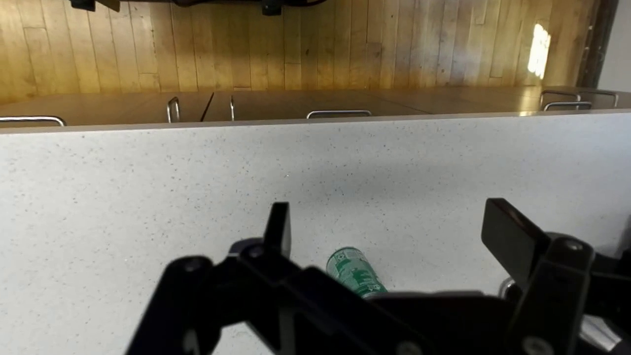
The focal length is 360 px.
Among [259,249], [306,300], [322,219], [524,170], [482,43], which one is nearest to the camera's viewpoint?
[306,300]

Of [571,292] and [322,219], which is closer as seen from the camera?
[571,292]

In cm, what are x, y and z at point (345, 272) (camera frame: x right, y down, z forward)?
(3.5, 12.1, 45.8)

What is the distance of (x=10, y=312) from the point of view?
0.41m

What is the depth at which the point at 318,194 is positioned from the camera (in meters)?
0.45

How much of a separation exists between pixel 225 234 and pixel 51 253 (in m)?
0.19

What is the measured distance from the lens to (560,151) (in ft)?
1.69

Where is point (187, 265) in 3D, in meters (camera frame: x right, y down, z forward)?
(-0.038, 0.026, 0.106)

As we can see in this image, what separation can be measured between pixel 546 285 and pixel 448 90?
1.17 meters

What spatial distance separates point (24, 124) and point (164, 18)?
0.69m

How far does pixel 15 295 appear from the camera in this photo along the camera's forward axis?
0.41 m

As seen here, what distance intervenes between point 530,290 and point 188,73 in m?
1.13

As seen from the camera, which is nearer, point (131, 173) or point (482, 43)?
point (131, 173)

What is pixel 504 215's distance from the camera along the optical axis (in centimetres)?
14.3

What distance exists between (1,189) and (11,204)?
17mm

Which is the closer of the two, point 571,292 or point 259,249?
point 571,292

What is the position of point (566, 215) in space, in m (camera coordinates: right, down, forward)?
(0.383, 0.058, 0.558)

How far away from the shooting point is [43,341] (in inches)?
16.93

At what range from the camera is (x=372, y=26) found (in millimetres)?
1176

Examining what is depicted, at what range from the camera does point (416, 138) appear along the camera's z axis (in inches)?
17.95

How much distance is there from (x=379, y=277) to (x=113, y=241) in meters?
0.34

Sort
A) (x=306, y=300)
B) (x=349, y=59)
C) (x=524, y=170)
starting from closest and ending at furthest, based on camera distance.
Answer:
(x=306, y=300), (x=524, y=170), (x=349, y=59)

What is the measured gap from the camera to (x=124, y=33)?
1.01 metres
